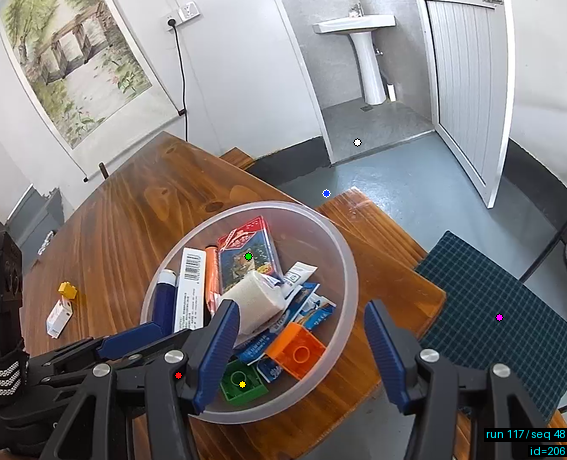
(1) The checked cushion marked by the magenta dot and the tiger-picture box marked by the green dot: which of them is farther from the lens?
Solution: The checked cushion
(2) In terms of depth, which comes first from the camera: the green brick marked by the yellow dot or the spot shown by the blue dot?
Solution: The green brick marked by the yellow dot
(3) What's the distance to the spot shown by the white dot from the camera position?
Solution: 164.9 centimeters
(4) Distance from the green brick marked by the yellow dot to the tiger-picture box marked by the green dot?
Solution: 11.6 centimeters
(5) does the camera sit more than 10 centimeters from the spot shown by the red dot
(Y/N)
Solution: N
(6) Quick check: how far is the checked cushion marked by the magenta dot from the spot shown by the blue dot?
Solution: 116.1 centimeters
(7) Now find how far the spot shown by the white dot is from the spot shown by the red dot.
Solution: 178.0 centimeters
